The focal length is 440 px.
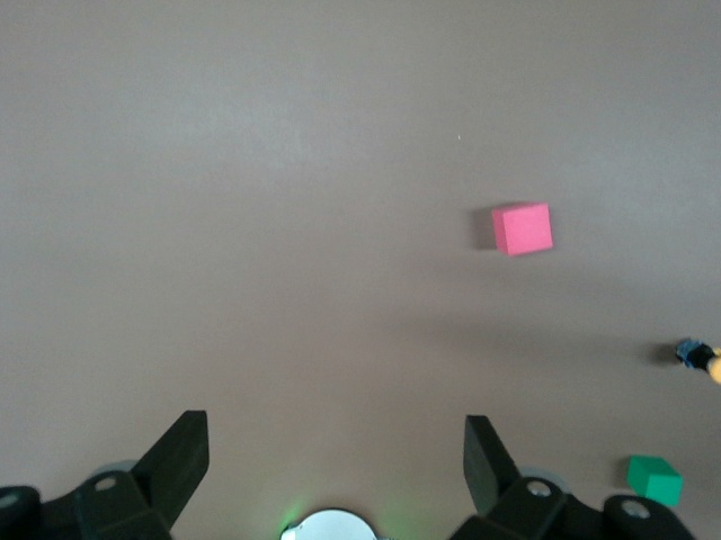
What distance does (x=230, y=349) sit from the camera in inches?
27.37

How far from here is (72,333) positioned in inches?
27.66

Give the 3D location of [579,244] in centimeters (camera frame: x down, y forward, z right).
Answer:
(-4.4, 63.7, 31.6)

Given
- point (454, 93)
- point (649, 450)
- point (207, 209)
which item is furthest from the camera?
point (649, 450)

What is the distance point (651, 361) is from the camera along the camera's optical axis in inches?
26.23

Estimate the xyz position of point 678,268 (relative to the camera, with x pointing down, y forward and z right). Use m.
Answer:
(-0.010, 0.637, 0.463)

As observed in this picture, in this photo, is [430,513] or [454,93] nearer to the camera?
[454,93]

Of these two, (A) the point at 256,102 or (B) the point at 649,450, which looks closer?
(A) the point at 256,102

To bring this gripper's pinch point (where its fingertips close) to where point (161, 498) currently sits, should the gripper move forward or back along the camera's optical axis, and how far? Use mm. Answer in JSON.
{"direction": "back", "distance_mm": 45}

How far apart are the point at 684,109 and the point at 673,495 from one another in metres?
0.564

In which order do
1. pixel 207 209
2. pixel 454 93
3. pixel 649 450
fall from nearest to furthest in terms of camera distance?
pixel 454 93, pixel 207 209, pixel 649 450

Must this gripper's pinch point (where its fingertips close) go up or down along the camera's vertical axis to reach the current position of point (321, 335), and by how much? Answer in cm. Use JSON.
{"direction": "down", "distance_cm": 3.3}

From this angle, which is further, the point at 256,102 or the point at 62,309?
the point at 62,309

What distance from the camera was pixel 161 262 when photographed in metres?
0.672

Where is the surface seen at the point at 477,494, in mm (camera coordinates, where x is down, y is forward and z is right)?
(67, 132, 34)

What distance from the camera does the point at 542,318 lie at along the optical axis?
2.170ft

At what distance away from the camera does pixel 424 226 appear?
0.643m

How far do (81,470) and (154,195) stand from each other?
506 millimetres

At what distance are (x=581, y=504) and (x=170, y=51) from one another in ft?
2.321

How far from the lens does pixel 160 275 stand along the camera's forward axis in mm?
676

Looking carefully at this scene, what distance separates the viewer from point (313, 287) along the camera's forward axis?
26.31 inches

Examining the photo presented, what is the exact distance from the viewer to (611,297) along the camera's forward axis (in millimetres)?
650

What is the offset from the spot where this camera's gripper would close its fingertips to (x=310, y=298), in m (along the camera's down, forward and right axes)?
(-0.026, 0.508, -0.072)

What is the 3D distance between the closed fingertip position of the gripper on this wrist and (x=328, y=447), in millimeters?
602

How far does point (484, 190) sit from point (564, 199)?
0.116m

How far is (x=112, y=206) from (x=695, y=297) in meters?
0.887

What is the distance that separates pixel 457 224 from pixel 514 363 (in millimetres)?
236
